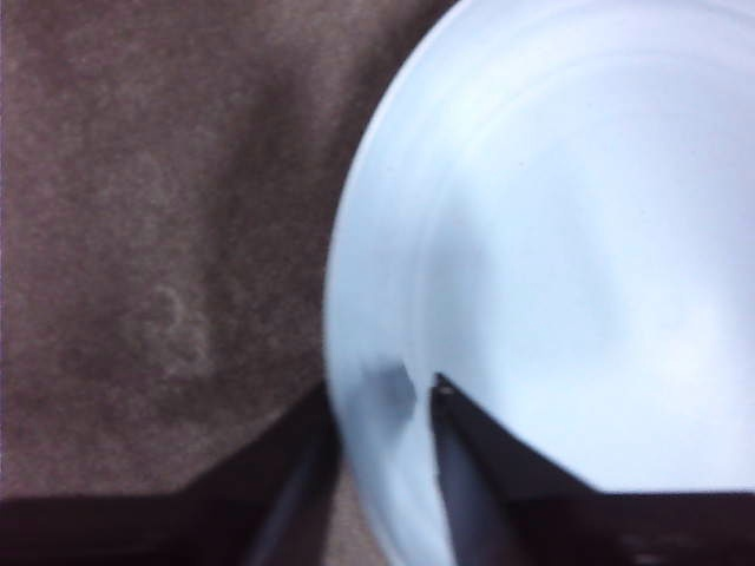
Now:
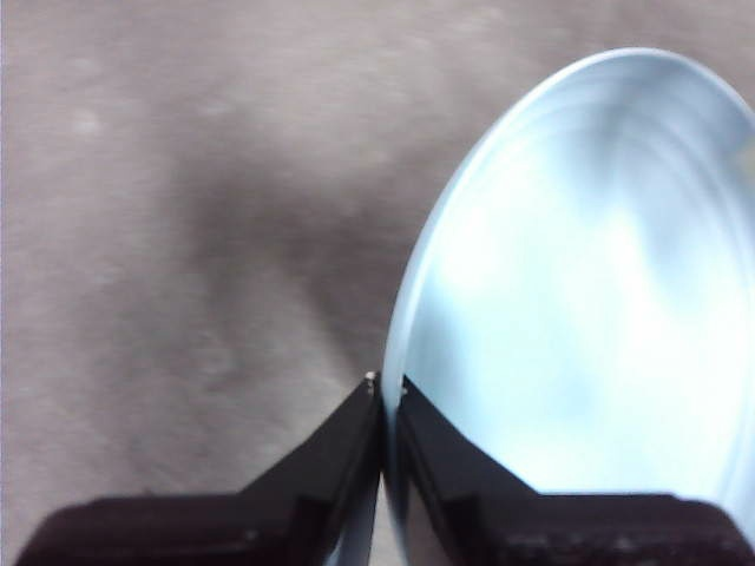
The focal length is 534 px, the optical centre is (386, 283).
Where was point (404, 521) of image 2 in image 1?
on the gripper
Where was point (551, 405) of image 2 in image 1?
out of view
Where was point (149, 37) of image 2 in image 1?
out of view
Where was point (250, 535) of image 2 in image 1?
on the gripper
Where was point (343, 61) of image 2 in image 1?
out of view
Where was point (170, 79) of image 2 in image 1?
out of view
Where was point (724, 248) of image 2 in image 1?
out of view
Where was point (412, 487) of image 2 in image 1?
on the gripper
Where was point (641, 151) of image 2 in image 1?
out of view
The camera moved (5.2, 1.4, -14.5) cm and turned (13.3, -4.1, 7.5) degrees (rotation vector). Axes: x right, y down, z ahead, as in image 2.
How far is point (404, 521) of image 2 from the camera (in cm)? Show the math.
Same point in image 1: it moves with the camera, so can't triangulate
Depth: about 10.8 cm
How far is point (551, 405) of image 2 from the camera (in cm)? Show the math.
Same point in image 1: out of view, so can't triangulate
Depth: about 18.1 cm
